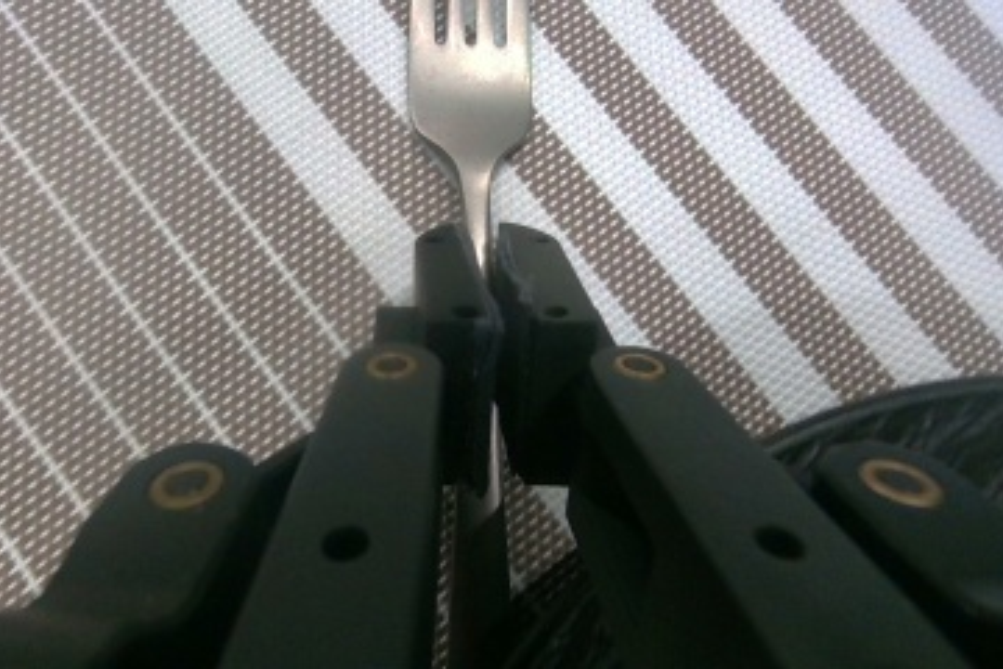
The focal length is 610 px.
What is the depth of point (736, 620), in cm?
4.7
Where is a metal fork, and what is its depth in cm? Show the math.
Pixel: (472, 65)
Edges: (422, 136), (525, 136)
Size in the image = 525 - 422 = 103 px
Physical size ≈ 1.8 cm
Depth = focal length × physical size / size in the image = 610 × 1.8 / 103 = 10.7 cm
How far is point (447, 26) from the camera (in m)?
0.107
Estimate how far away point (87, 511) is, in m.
0.102
